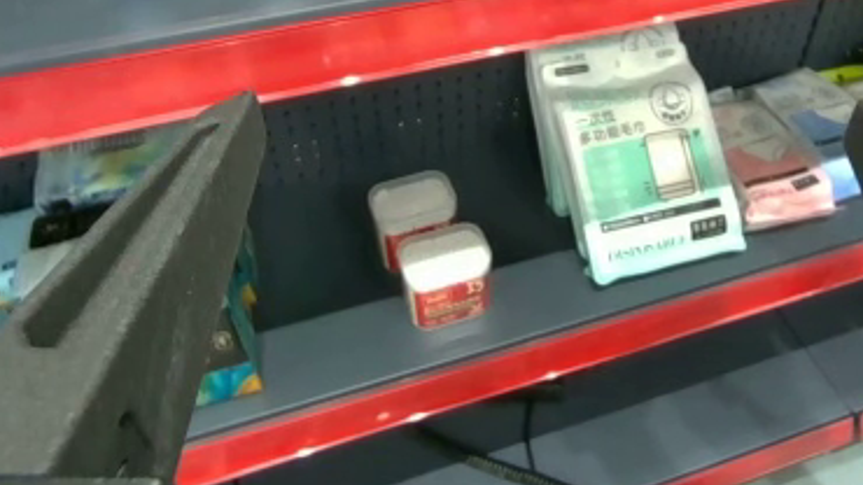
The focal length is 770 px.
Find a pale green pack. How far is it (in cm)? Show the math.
Location: (633, 155)
Endpoints: (616, 59), (668, 265)
Apparent span = sqrt((668 - 616)**2 + (265 - 59)**2) = 212 px
Physical span ~ 22.7 cm
Distance = focal length * physical span / apparent span = 770 * 22.7 / 212 = 82.4 cm
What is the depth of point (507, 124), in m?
0.90
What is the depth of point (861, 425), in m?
1.17
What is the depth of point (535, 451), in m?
1.09
